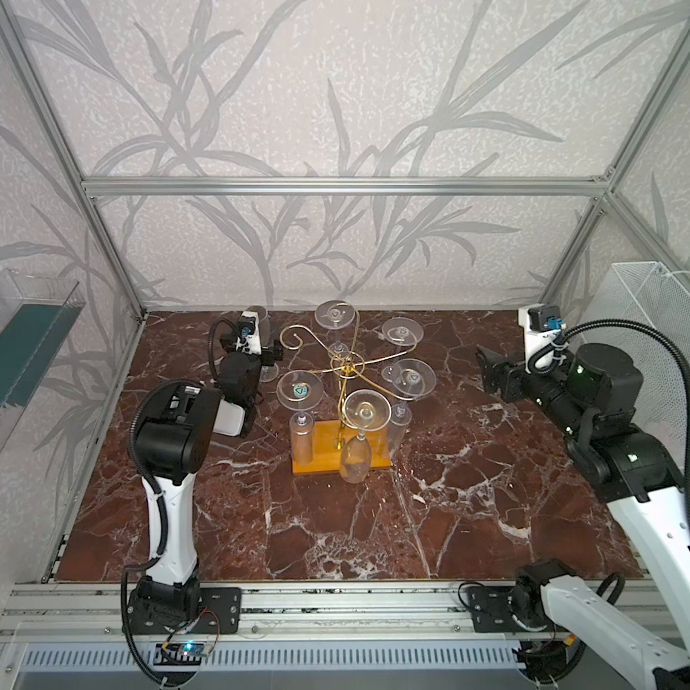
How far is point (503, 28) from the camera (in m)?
0.760
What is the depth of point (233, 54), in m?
0.789
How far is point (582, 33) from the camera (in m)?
0.768
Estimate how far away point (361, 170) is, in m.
0.961
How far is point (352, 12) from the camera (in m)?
0.740
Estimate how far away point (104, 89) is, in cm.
82.6
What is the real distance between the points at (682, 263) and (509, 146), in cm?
40.9
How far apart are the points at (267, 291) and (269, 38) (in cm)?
62.4
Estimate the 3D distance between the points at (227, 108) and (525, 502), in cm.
101.8
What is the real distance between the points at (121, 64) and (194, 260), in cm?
46.3
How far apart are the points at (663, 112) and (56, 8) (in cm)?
114.0
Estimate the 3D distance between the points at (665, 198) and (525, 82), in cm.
36.3
